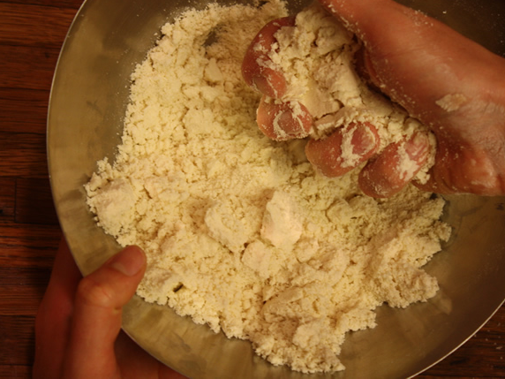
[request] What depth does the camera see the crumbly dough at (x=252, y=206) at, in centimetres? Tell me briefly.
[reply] Estimated at 32.2 centimeters.
